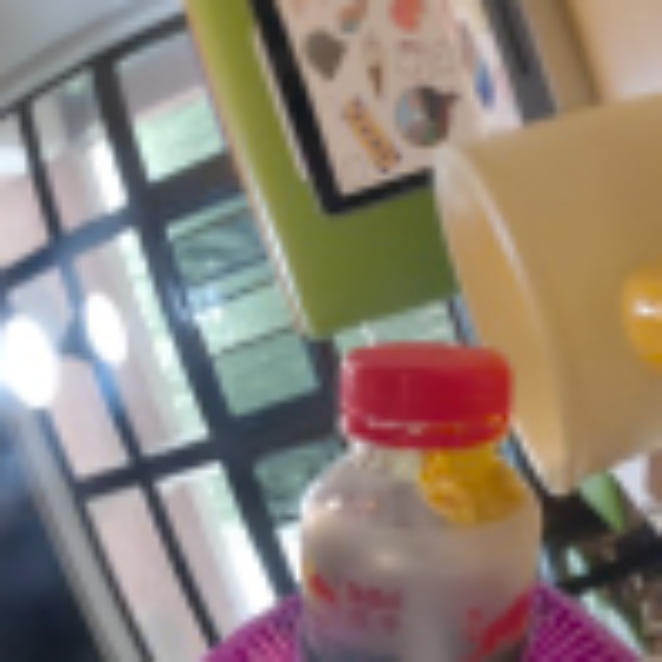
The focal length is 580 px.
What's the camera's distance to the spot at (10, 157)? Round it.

around 299 centimeters

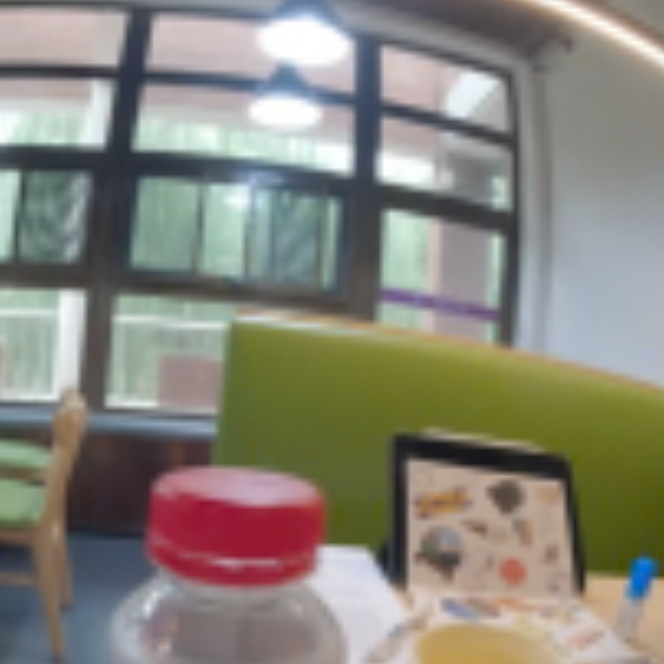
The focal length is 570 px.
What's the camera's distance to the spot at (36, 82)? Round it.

around 275 centimeters

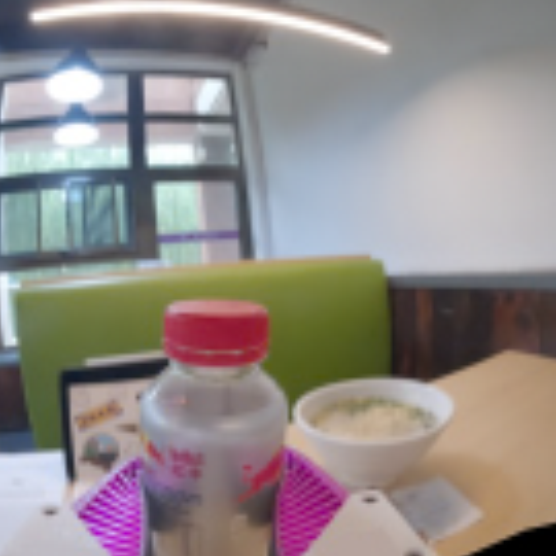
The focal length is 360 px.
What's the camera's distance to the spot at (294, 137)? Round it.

around 249 centimeters

